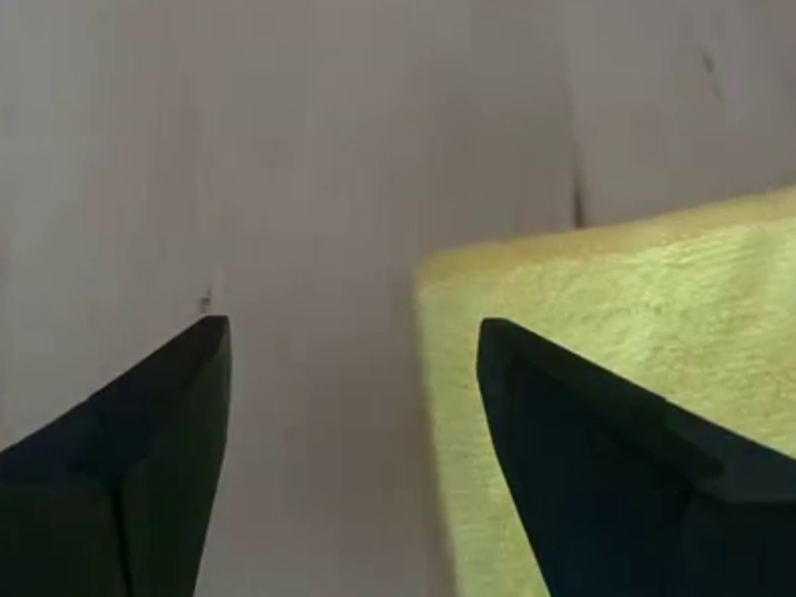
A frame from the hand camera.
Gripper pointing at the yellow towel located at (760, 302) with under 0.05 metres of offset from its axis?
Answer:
No.
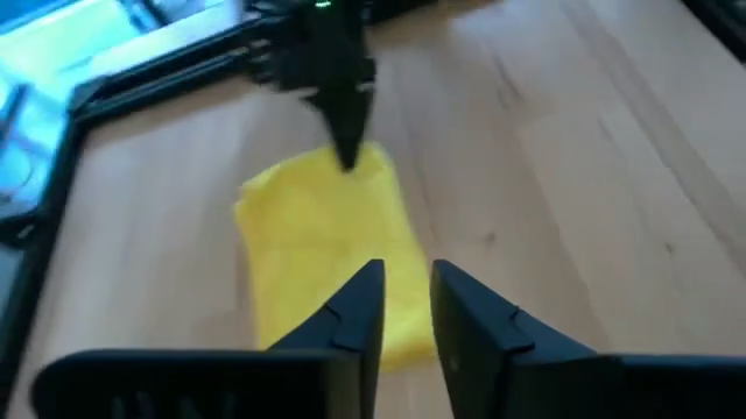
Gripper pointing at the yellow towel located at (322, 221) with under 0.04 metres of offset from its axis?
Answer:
No.
